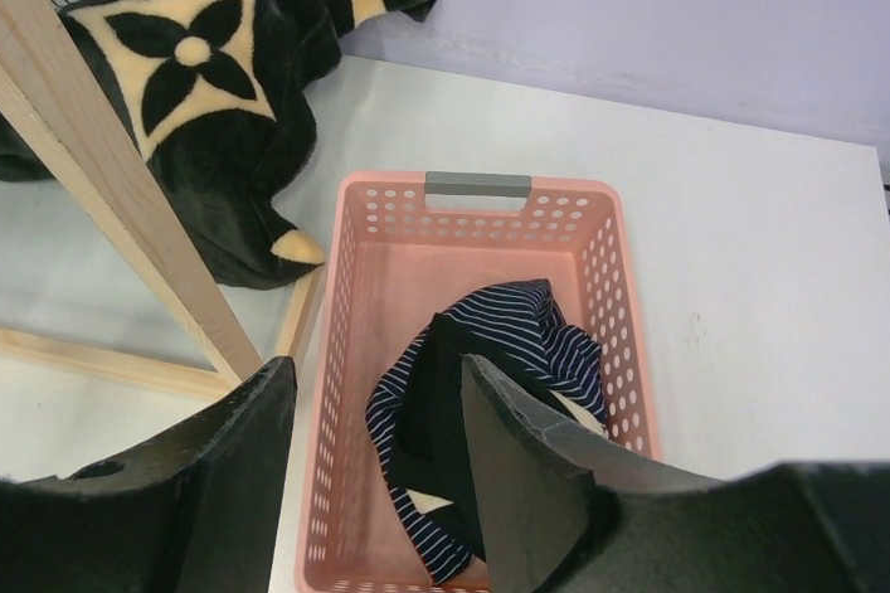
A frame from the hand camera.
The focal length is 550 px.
How far off are the gripper fingertips from the pink basket at pixel x=417, y=252 (metres)? -> 0.332 m
